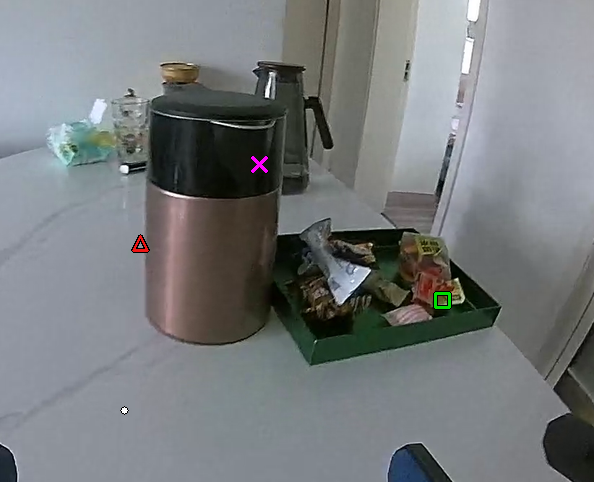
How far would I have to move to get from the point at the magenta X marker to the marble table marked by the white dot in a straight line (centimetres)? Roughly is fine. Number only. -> 25
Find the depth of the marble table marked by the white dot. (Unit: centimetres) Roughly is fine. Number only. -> 36
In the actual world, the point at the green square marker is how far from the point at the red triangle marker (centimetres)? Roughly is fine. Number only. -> 43
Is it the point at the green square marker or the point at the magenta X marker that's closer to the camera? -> point at the magenta X marker
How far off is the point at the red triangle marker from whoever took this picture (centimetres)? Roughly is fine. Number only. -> 62
